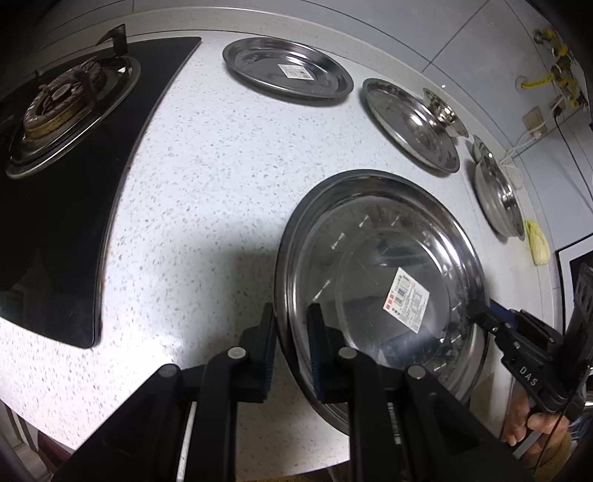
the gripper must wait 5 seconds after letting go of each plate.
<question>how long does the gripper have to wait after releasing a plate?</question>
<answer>it has to wait 5 seconds.</answer>
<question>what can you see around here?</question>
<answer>there are some plates and bowls on a speckled counter, a stove, a tiled wall, black gripper parts and someone's hand.</answer>
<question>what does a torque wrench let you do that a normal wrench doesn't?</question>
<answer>it lets you tighten a bolt to a set amount of torque.</answer>
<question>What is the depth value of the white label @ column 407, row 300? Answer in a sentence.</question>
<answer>I'd estimate 156 millimeters.</answer>
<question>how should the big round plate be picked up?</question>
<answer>grip the rim firmly and keep it level</answer>
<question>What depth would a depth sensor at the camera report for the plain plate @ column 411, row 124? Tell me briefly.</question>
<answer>Somewhere near 287 millimeters.</answer>
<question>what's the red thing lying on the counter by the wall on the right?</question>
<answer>it's actually yellow, not red, and i can't tell exactly what it is.</answer>
